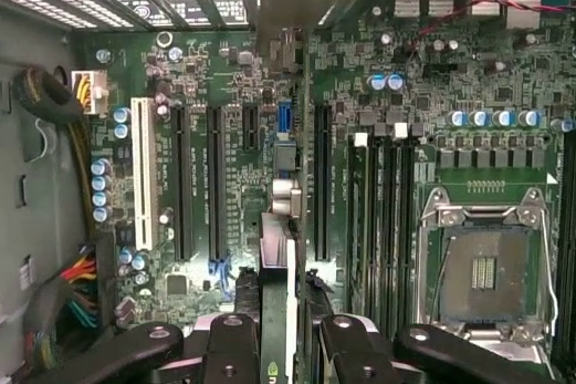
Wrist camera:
In the comparison between the gpu at x=276, y=263 and the green motherboard at x=239, y=103, the closer to the camera is the gpu.
For the empty CPU socket at x=487, y=263, the width is five centimetres.
The vector from the empty CPU socket at x=487, y=263 to the green motherboard at x=239, y=103 has a length of seventeen centimetres.
